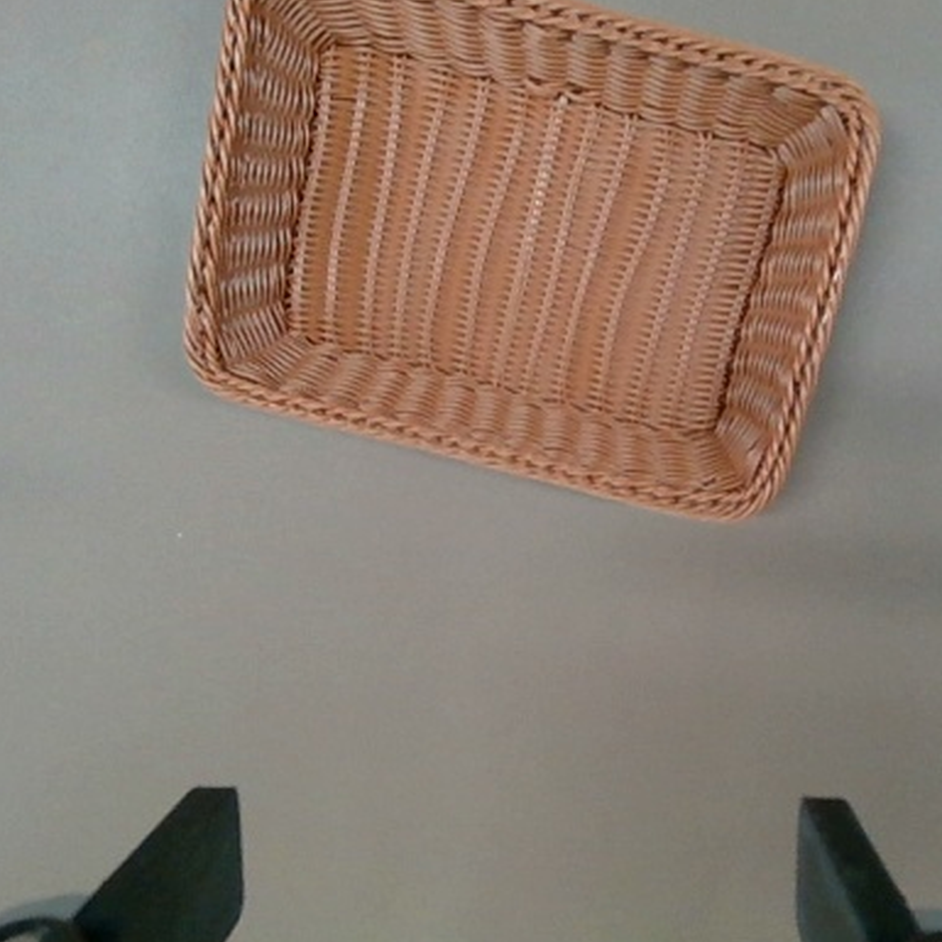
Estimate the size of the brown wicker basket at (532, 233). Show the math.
True span ≈ 34.1 cm
Edge pixels: (209, 150), (835, 310)
Apparent span = √((835 − 209)² + (310 − 150)²) = 646 px
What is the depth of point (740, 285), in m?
0.563
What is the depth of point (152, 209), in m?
0.564
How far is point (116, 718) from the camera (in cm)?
64.1
